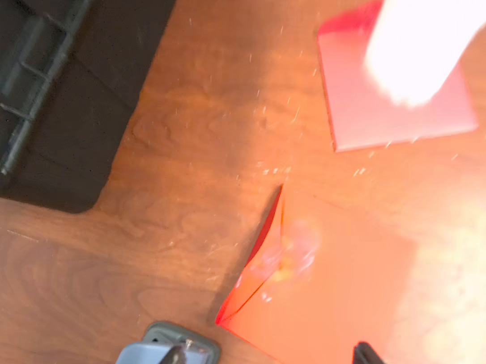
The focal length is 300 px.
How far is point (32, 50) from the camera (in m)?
0.202
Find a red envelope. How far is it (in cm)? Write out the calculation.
Location: (313, 299)
Endpoints: (250, 255), (392, 327)
Apparent span = √((392 − 250)² + (327 − 255)²) = 159 px
Real span ≈ 13.4 cm
Distance from the camera = focal length × real span ÷ apparent span = 300 × 13.4 ÷ 159 = 25.3 cm
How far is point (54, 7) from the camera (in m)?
0.207
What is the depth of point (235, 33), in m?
0.348
